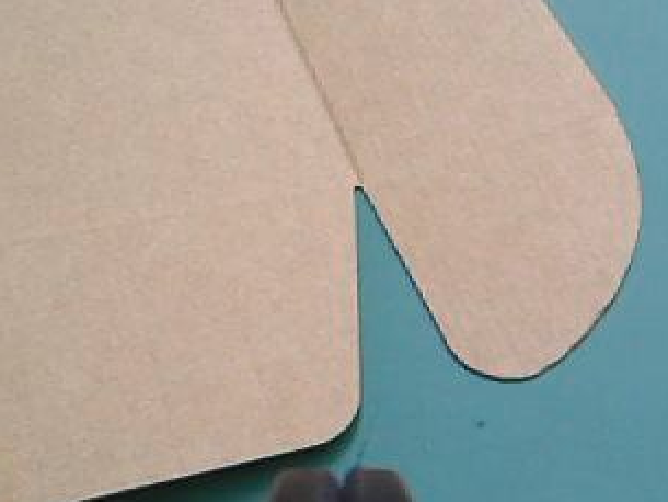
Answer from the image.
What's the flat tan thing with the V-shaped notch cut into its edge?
It looks like a die-cut sheet of cardboard, probably an unfolded box.
how far away is pixel (599, 297) from the camera in this shot
(in inches)
about 14.0 in
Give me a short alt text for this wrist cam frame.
A flat piece of brown cardboard with a rounded flap lies on a teal surface.
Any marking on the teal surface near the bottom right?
A small dark speck
Length of the straight line joining the box @ (90, 183) and pixel (377, 406)? (in inches)
about 5.2 in
Figure out whether the box @ (90, 183) or pixel (147, 494) is nearer the camera.
pixel (147, 494)
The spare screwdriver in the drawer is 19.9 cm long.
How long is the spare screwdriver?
19.9 cm
Is pixel (377, 406) more than 9.2 in from where the picture was taken? Return a boolean.
true
